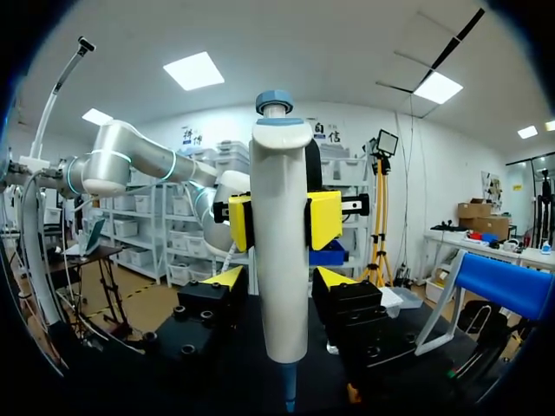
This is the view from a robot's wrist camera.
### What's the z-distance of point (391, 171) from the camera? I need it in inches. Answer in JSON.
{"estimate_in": 86.8}

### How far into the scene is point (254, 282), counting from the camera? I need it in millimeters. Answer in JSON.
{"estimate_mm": 1805}

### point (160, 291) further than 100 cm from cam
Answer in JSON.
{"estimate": true}

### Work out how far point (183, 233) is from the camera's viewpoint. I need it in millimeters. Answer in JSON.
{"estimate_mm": 1861}

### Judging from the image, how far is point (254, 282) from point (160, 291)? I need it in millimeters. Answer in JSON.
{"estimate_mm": 1246}

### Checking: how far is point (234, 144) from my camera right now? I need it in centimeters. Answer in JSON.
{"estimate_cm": 184.5}

